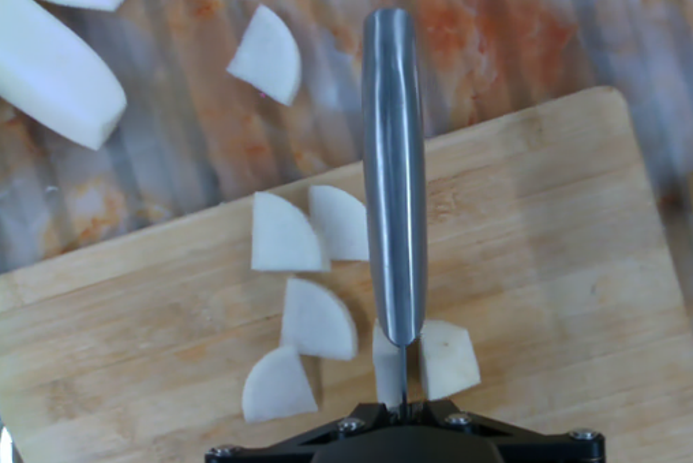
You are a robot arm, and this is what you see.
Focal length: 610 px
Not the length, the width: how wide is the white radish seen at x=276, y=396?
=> 3.2 centimetres
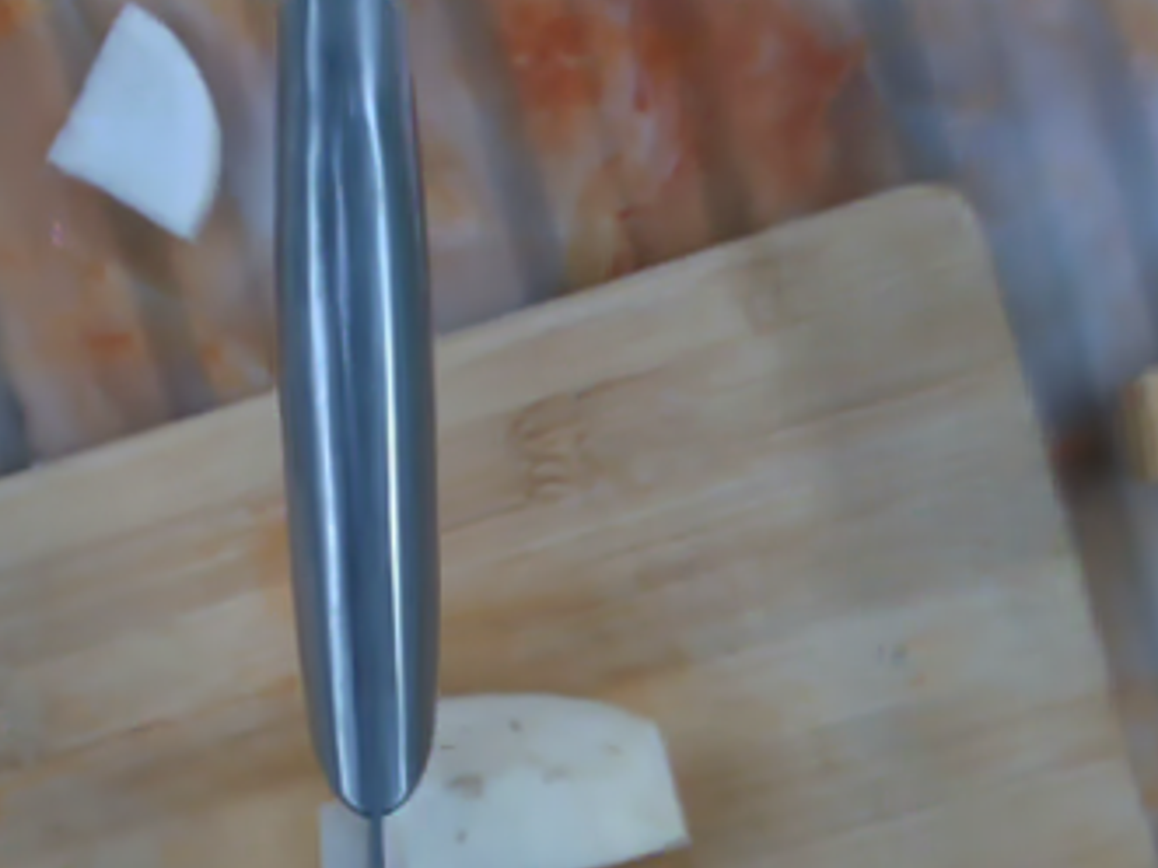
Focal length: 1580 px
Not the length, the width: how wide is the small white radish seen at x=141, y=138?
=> 3.1 centimetres
